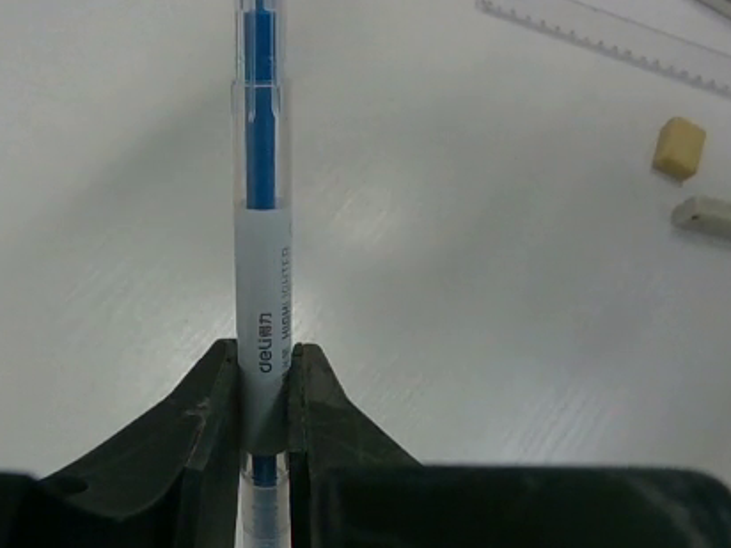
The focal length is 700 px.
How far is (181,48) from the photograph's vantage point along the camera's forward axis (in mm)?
362

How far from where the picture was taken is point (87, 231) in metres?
0.312

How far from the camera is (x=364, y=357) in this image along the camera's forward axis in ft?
1.082

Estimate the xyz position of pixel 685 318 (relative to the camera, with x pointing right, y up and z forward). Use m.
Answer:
(0.172, -0.024, 0.392)

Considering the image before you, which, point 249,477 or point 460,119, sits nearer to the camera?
point 249,477

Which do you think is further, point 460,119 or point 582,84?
point 582,84

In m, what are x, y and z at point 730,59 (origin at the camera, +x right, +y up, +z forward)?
(0.237, 0.140, 0.478)

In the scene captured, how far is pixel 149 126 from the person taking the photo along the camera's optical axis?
1.116 ft

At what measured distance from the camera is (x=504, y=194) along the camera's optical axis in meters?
0.387

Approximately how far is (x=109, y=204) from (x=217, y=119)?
0.239 ft

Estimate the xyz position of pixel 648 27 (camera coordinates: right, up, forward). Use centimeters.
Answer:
(18.2, 15.9, 46.8)

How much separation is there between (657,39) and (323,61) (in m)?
0.227

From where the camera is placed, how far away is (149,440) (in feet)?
0.292

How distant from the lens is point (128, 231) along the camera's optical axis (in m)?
0.317

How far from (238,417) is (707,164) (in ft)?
1.307

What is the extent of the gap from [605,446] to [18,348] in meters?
0.279

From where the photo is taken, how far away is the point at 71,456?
0.276 meters

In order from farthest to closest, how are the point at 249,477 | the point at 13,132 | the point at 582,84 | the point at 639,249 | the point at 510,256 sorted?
the point at 582,84 → the point at 639,249 → the point at 510,256 → the point at 13,132 → the point at 249,477

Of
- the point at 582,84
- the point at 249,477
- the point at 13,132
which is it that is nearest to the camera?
the point at 249,477

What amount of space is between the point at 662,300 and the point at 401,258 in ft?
0.487

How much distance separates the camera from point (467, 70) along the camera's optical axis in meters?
0.411

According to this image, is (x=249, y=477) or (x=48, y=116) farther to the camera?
(x=48, y=116)
